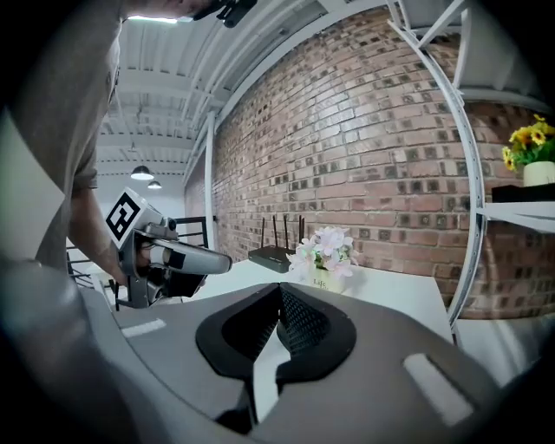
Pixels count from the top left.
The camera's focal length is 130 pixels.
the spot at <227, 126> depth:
1.44 m
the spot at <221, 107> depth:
1.56 m
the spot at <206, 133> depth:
2.00 m
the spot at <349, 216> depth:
0.54 m
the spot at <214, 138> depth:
1.82 m
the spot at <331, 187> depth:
0.58 m
